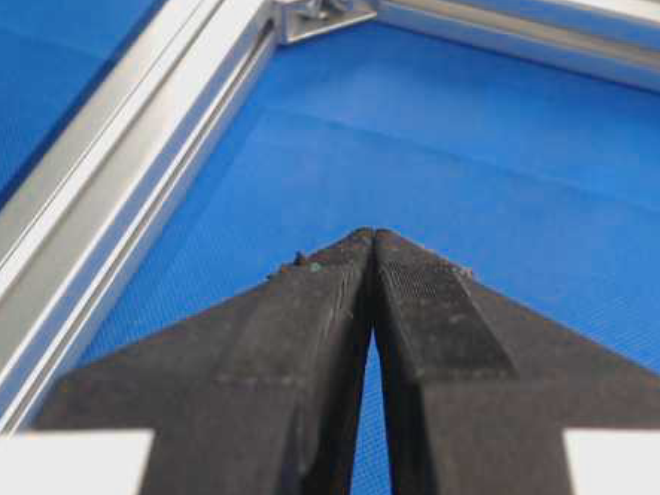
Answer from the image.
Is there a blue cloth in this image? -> yes
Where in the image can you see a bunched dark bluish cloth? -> no bunched dark bluish cloth in view
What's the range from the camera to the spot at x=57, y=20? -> about 344 mm
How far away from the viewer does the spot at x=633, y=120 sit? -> about 318 mm
